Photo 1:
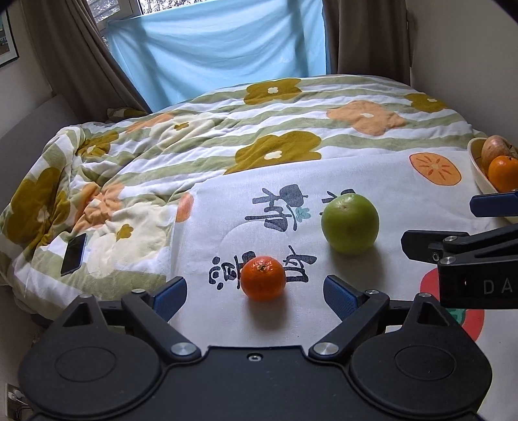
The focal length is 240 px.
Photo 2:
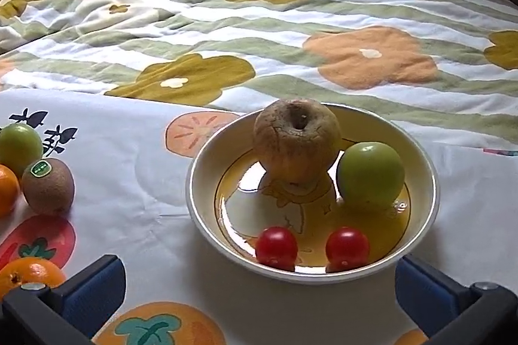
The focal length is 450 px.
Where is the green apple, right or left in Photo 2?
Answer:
right
